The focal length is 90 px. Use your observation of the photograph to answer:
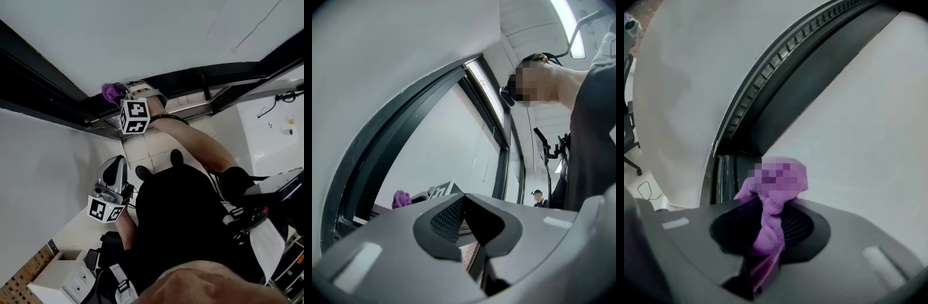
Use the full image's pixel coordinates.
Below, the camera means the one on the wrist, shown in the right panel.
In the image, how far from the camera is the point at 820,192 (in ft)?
0.27

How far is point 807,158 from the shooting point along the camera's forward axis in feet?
0.34

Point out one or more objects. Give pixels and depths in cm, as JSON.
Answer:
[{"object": "cloth", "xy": [773, 198], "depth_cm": 8.5}]

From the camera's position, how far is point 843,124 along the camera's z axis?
0.08 meters

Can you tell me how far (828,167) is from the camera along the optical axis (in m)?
0.09

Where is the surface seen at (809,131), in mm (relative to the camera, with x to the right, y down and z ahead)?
(44, -27, 112)

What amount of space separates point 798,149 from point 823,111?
0.198 feet

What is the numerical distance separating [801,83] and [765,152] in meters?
0.12

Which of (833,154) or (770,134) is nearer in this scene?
(833,154)

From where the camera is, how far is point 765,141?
0.15m

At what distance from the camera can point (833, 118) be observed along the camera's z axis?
9.2 centimetres

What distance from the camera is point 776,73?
0.09 meters

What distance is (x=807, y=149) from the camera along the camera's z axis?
10.7 centimetres

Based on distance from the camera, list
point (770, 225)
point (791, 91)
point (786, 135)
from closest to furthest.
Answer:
point (770, 225) < point (791, 91) < point (786, 135)

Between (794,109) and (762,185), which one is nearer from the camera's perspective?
(762,185)

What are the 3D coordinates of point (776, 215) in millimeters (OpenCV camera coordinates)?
(1, 67, 84)
